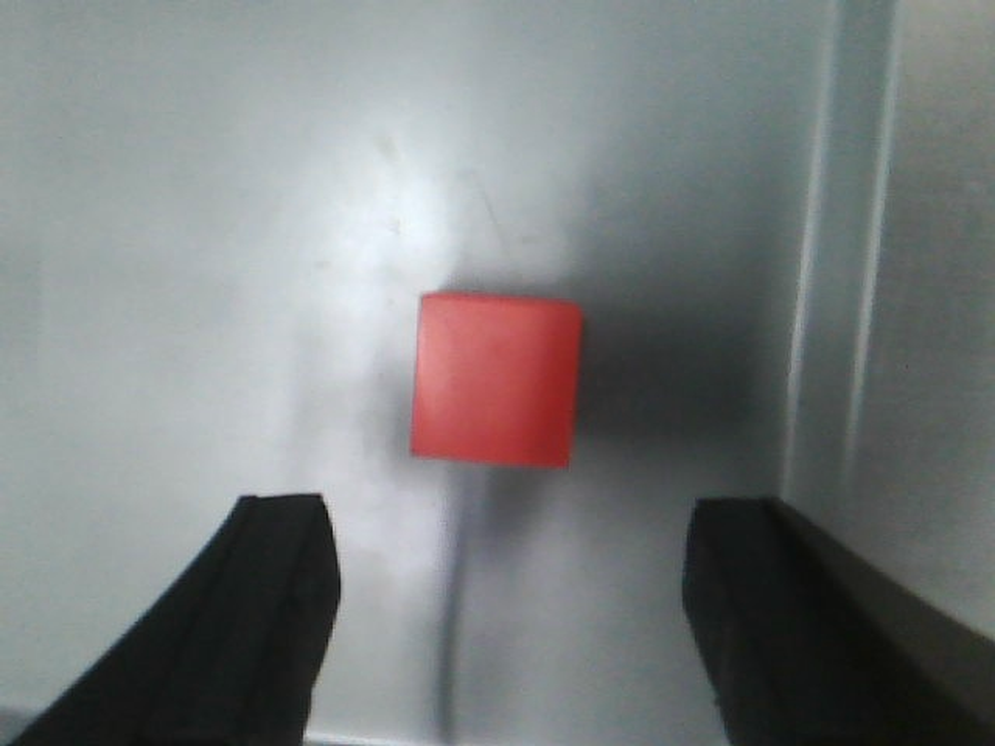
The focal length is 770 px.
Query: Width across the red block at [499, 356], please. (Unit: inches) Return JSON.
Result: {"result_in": 1.4}
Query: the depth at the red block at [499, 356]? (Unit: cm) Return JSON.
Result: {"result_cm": 17.0}
